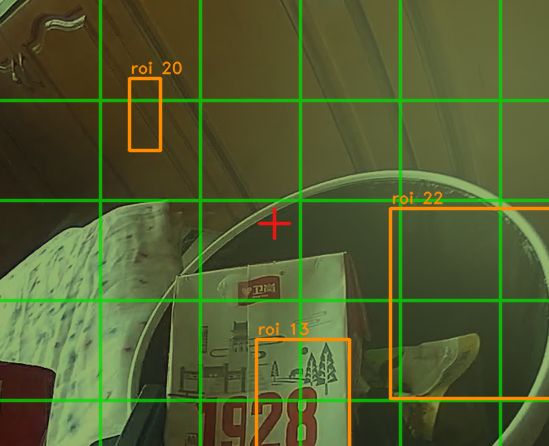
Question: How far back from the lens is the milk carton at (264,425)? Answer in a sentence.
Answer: From the lens, the milk carton at (264,425) is about 9.7cm away.

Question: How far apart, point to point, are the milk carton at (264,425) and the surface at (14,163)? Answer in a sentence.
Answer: Taking depth into account, the milk carton at (264,425) and the surface at (14,163) are 165.8cm apart.

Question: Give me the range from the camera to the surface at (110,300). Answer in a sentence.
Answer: From the lens, the surface at (110,300) is about 33.7cm away.

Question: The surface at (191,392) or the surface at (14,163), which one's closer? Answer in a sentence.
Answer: Looking at the surface at (14,163) and the surface at (191,392), the camera sits closer to the surface at (191,392).

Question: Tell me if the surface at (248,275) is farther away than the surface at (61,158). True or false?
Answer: false

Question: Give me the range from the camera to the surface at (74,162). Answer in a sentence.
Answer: From where the picture was taken, the surface at (74,162) is about 132.3cm away.

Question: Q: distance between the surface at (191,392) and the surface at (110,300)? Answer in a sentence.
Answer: The distance separating the surface at (191,392) and the surface at (110,300) is roughly 25.1cm.

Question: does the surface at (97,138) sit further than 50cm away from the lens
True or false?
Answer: true

